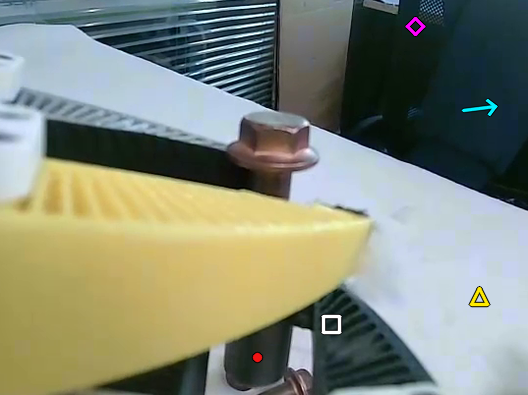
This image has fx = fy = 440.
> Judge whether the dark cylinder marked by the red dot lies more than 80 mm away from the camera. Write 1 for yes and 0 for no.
1
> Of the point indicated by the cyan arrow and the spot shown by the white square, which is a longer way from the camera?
the point indicated by the cyan arrow
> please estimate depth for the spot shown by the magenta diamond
approximately 614 mm
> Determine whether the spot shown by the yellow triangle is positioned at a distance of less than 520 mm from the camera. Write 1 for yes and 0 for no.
1
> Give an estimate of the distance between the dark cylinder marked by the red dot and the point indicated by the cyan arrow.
approximately 545 mm
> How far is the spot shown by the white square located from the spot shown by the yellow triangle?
approximately 237 mm
